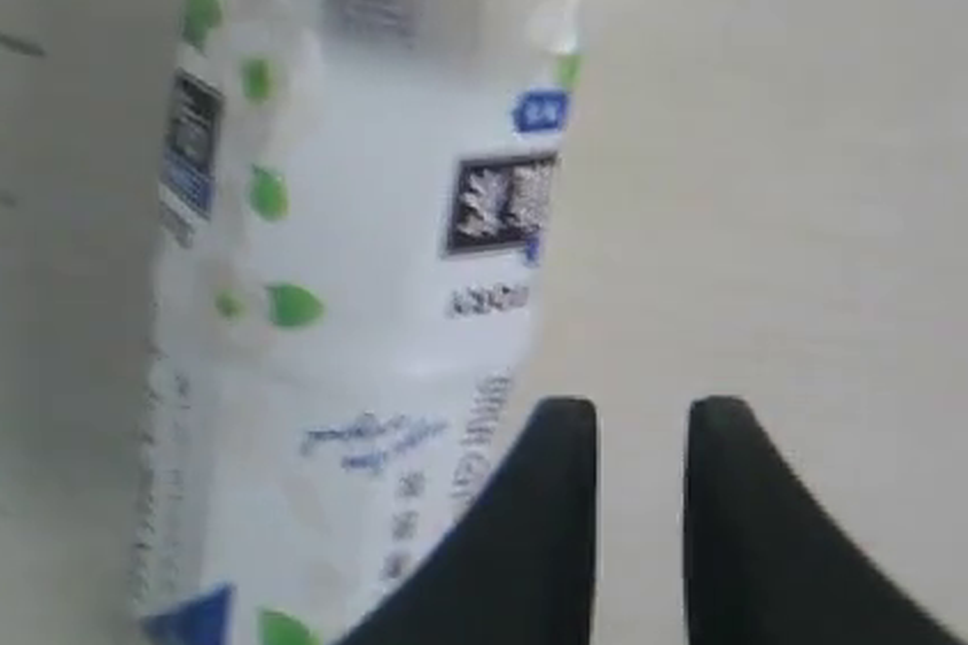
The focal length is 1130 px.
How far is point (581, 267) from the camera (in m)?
0.233
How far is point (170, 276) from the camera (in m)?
0.179
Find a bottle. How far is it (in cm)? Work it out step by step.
Position in the image: (368, 232)
Edges: (162, 164), (549, 204)
Apparent size = √((549 - 162)² + (204 - 164)²) = 389 px
Real size ≈ 6.0 cm
Depth = focal length × real size / apparent size = 1130 × 6.0 / 389 = 17.4 cm
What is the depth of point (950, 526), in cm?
24.6
